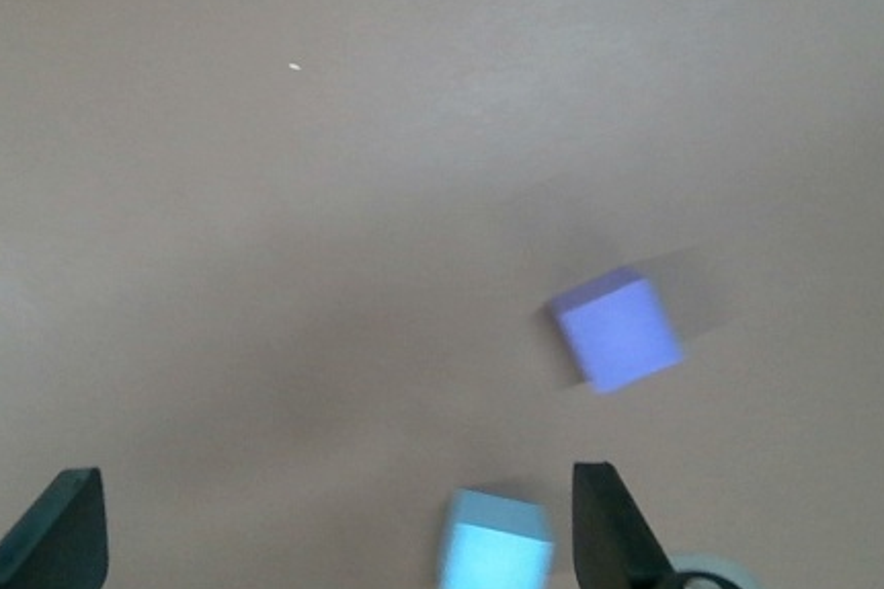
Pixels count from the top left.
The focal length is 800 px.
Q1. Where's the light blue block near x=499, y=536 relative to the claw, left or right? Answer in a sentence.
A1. Measured against the claw, the light blue block near x=499, y=536 lies right.

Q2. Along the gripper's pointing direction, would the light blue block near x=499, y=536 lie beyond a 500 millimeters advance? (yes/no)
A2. No.

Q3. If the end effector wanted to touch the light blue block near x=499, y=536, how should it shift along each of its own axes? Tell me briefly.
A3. You'd move 86 millimeters right, 216 millimeters down and 346 millimeters forward.

